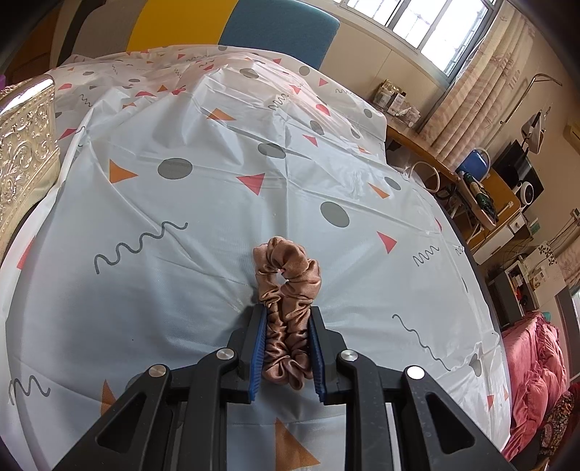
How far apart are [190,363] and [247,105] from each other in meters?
0.28

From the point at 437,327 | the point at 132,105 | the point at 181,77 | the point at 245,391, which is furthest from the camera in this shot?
the point at 181,77

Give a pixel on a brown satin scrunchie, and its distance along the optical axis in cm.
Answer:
(288, 268), 10.6 cm

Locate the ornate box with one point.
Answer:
(25, 152)

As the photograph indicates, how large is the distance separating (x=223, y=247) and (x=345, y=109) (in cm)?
55.5

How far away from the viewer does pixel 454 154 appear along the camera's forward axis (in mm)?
919

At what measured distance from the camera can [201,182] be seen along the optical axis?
0.539 ft

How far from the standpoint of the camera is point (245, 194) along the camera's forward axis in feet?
0.57

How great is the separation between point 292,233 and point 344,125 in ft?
1.09

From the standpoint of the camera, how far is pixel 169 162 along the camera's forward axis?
0.16 meters

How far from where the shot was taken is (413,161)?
699 millimetres

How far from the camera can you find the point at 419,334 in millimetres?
155

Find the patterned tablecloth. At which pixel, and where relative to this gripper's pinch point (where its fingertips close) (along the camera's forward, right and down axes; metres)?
(181, 217), offset (0.010, -0.072, -0.061)

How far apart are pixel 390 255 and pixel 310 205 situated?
9.1 cm

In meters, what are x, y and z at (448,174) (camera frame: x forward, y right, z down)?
(0.677, 0.658, -0.317)

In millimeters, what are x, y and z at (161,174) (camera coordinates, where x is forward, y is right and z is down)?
(154, -101, -64)

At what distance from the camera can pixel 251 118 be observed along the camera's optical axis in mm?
238

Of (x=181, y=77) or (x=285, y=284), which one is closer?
(x=285, y=284)

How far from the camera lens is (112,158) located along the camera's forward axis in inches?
5.48

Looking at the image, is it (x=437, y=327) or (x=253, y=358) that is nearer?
(x=253, y=358)
